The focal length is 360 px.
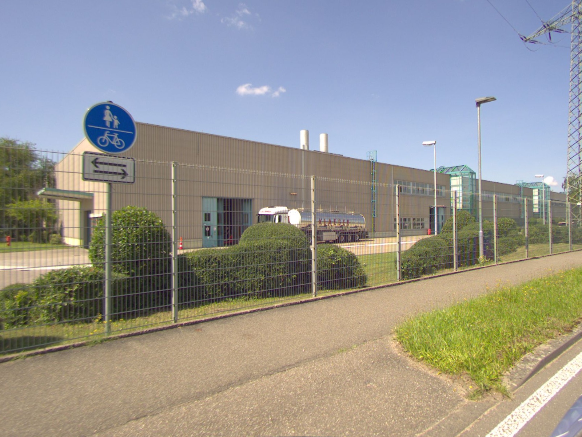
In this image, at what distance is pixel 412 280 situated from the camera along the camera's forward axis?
1178 cm

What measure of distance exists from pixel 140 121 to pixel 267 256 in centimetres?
462

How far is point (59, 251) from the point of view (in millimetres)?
4044

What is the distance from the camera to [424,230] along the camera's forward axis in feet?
27.7

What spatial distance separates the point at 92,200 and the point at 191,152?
9.44 meters

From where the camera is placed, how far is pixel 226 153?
35.1 meters

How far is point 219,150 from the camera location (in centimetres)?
3466

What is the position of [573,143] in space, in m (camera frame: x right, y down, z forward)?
(36.77, -9.40, 45.73)

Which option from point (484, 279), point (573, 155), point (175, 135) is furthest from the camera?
point (573, 155)

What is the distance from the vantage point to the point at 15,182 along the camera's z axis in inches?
150

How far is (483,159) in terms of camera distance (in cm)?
1086

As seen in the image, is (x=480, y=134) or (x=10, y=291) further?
(x=480, y=134)

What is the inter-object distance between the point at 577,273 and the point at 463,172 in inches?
2551

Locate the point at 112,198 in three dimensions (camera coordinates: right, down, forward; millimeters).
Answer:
(-13932, -1496, 28730)

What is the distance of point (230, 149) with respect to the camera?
35.4 m

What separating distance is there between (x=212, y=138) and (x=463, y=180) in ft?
168

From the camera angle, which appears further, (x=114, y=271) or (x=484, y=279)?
(x=484, y=279)

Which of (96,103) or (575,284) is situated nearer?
(96,103)

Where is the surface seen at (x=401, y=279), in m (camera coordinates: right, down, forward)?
(3.73, 2.00, 12.15)

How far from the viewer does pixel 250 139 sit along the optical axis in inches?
1449

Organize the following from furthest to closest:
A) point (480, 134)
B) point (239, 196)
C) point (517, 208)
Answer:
point (239, 196), point (517, 208), point (480, 134)

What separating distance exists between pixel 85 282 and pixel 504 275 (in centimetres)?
902

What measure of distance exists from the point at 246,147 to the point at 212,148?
3.75 metres
